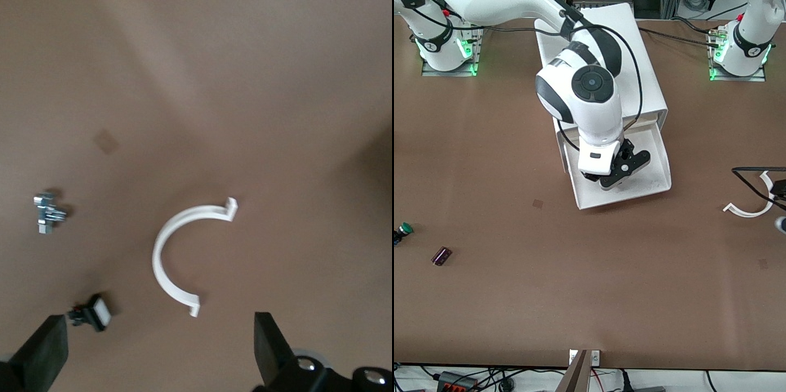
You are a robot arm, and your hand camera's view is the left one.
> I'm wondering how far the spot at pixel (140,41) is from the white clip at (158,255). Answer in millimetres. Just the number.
291
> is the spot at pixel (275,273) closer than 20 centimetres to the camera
No
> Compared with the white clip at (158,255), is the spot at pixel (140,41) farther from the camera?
No
